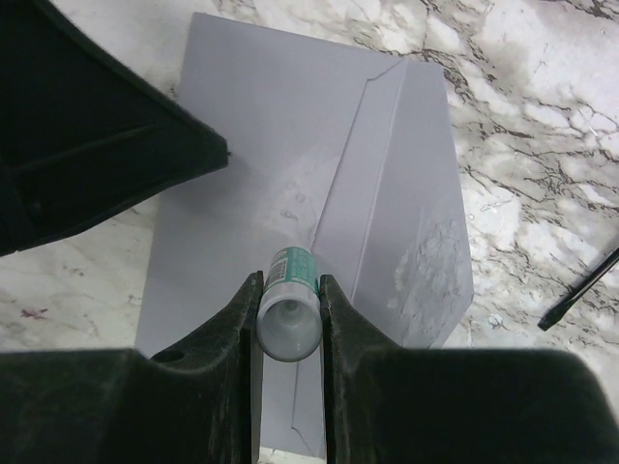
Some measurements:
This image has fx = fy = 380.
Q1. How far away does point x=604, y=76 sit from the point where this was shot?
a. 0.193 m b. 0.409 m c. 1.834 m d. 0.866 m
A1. a. 0.193 m

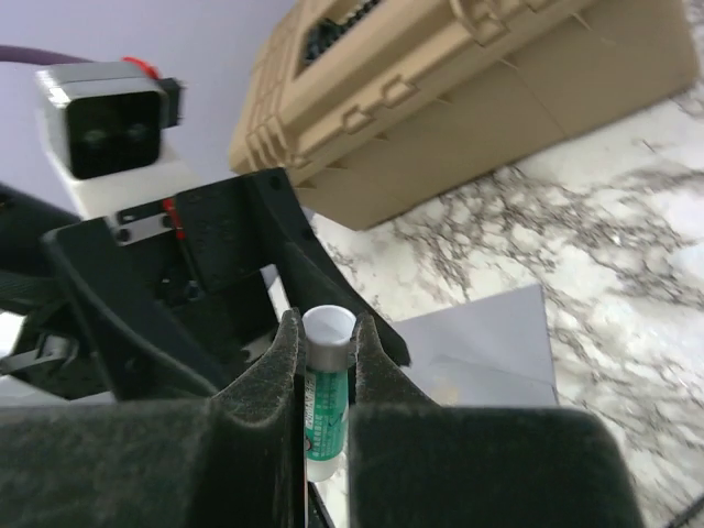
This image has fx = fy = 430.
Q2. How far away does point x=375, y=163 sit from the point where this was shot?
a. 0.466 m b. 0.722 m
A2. a. 0.466 m

